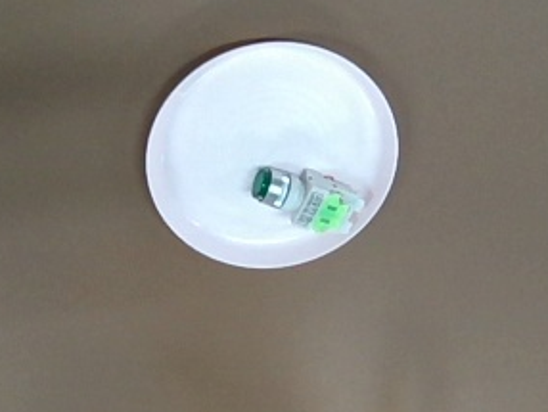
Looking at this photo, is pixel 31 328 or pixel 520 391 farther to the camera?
pixel 520 391

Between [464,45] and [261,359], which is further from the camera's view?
[261,359]

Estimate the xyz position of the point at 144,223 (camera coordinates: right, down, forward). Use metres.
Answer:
(-0.100, 0.014, 0.575)

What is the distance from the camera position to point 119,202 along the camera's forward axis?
0.56m

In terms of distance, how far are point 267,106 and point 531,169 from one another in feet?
0.73

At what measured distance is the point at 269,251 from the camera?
58.9cm

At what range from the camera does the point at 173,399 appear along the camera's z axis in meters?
0.67

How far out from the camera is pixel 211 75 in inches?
20.20

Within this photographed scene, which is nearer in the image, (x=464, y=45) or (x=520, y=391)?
(x=464, y=45)

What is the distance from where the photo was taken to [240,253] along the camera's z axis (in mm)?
586

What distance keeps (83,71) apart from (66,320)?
8.63 inches

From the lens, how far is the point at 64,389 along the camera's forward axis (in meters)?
0.65

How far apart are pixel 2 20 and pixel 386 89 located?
0.880ft

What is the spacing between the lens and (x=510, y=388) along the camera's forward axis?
72.2 cm

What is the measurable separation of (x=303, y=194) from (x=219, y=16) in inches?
5.64

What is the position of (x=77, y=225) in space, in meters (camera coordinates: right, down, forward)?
(-0.151, 0.015, 0.569)

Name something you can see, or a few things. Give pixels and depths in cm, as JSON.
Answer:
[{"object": "pink plate", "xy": [227, 129], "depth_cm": 53.7}]

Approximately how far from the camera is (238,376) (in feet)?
2.20
